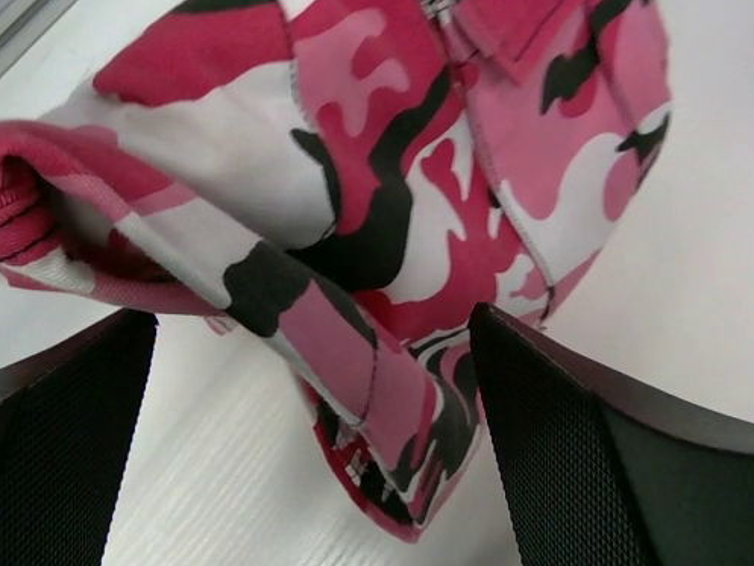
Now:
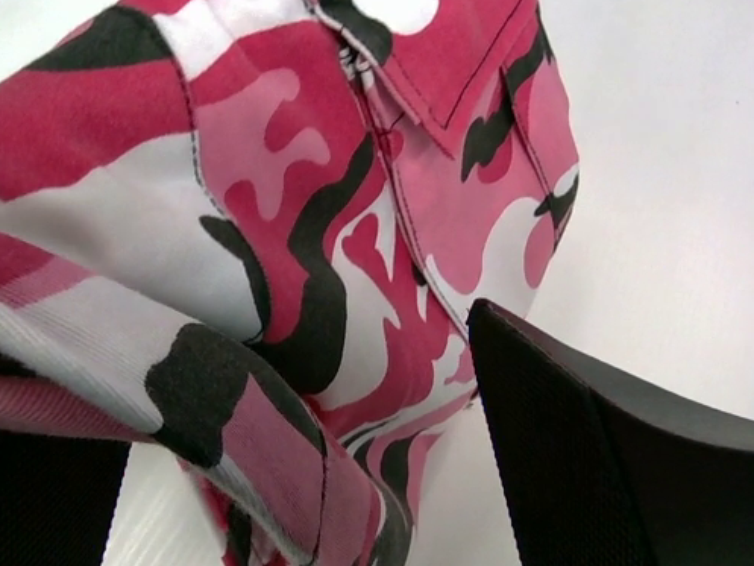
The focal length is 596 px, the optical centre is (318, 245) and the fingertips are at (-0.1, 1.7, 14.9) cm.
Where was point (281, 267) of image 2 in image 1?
[356, 175]
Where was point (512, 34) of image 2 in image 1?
out of view
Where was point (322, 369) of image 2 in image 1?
[385, 264]
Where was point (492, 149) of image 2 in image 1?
[575, 85]
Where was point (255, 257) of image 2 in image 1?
[332, 164]
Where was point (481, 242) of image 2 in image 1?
[559, 172]
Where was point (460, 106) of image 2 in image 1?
[535, 42]
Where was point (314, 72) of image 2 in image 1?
[397, 11]
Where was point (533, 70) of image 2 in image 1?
[622, 8]
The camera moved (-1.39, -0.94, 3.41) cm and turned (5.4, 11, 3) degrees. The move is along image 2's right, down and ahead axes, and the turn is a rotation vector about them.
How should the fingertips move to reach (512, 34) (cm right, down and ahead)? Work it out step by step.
In image 1: out of view, so can't triangulate
Estimated depth ≈ 21.1 cm
Right of the camera = (x - centre x) × depth / focal length = (512 - 318) × 21.1 / 596 = 6.9 cm
Down from the camera = (y - centre y) × depth / focal length = (34 - 245) × 21.1 / 596 = -7.5 cm
From the fingertips = (right, down, depth) - fingertips = (6.9, -7.5, 21.1) - (-0.1, 1.7, 14.9) = (7.0, -9.2, 6.2) cm
Between the fingers? no
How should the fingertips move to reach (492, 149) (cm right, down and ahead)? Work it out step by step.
In image 1: (575, 85)
Lens distortion: small
With the camera's turn undone = (575, 85) rotated by (-5.4, -11, -3) degrees = (438, 142)
Disparity in x = 438 - 492 = -54 px
Pixels from centre = 438 - 318 = 120 px
Depth = (focal length × move right - pixels from centre × move ahead) / disparity = (596 × (-1.39) - 120 × 3.41) / (-54) = (-828.44 - 409.2) / (-54) = -1237.64 / (-54) = 22.9 cm
Right of the camera = (x - centre x) × depth / focal length = (492 - 318) × 22.9 / 596 = 6.7 cm
Down from the camera = (y - centre y) × depth / focal length = (149 - 245) × 22.9 / 596 = -3.7 cm
From the fingertips = (right, down, depth) - fingertips = (6.7, -3.7, 22.9) - (-0.1, 1.7, 14.9) = (6.8, -5.4, 8.0) cm
Between the fingers? no
